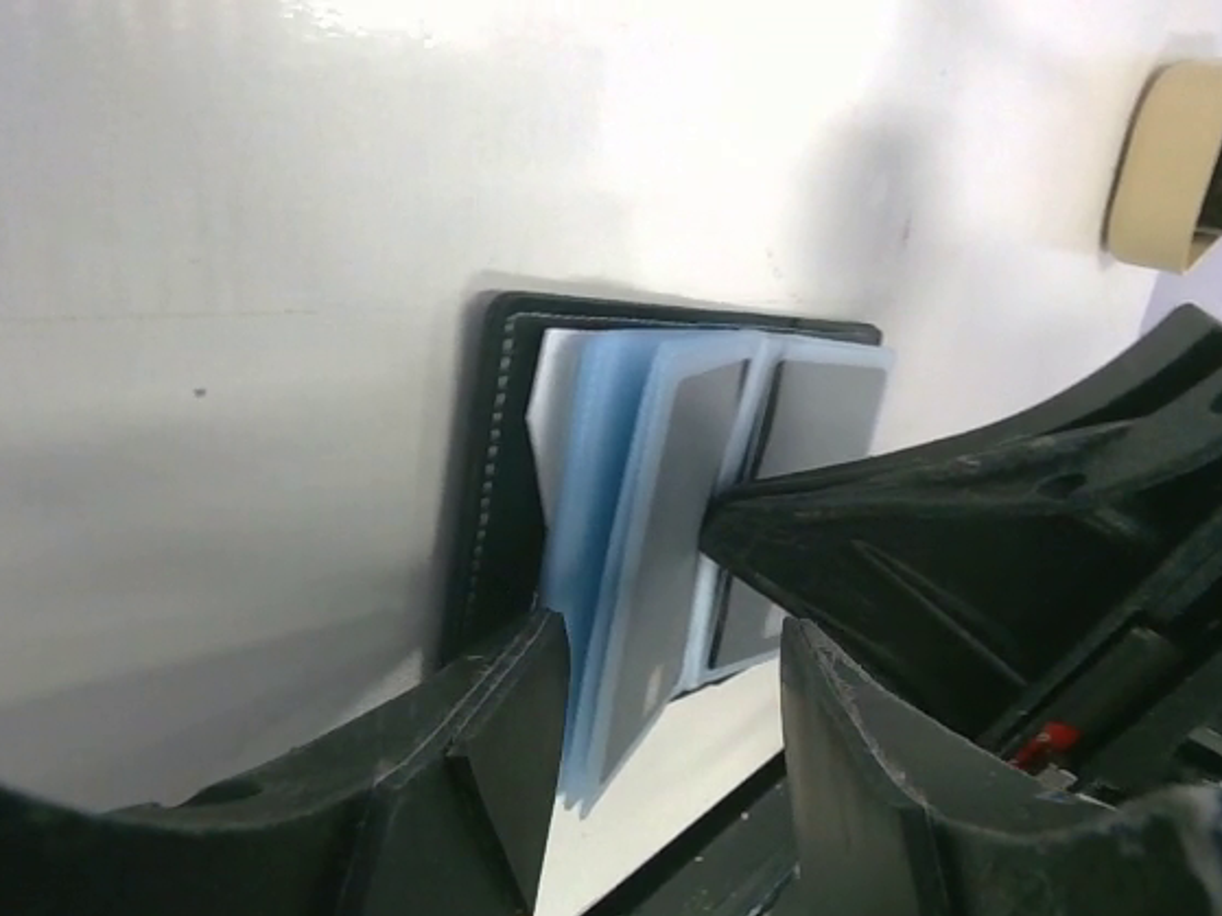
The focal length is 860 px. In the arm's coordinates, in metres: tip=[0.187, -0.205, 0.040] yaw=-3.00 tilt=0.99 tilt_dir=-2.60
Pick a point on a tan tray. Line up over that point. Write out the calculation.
Tan tray: pixel (1168, 162)
Spot straight below the gripper: (567, 581)
Gap right in the image: about 0.426 m
Gap up in the image: about 0.023 m
Image right, in the arm's axes = (cos(yaw), sin(yaw)) = (cos(-3.00), sin(-3.00)) = (-0.990, -0.141)
Image up, in the arm's axes = (-sin(yaw), cos(yaw)) = (0.141, -0.990)
Move = gap right * image right + gap up * image up = 0.426 * (-0.990, -0.141) + 0.023 * (0.141, -0.990) = (-0.418, -0.083) m
Goal = tip + move = (0.187, -0.205) + (-0.418, -0.083) = (-0.231, -0.288) m
Length of the move = sqrt((-0.418)^2 + (-0.083)^2) = 0.426 m
Already lined up (within 0.02 m)? 0.426 >= 0.02, so no
